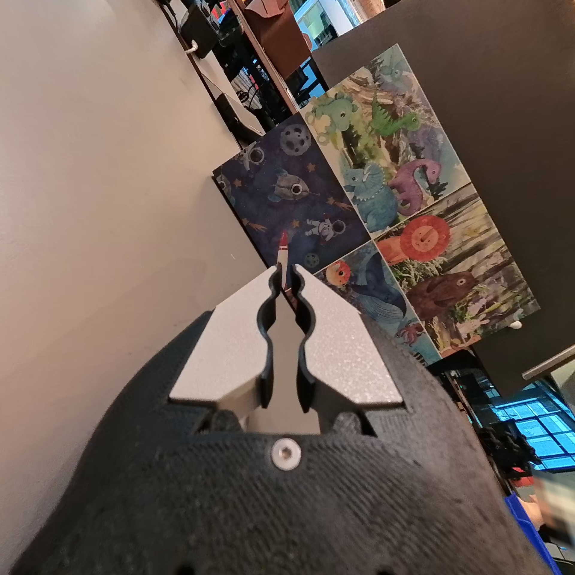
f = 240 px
Along the optical axis, the point at <67, 42> lies beyond the point at <433, 384> by 10.6 cm.
The distance from the point at <194, 245> to the point at <421, 160> is 23.4 cm.
The range from the camera to the point at <194, 245> is 18.4 cm.
Along the camera's viewing axis, the point at <421, 160> is 24.2 cm out.
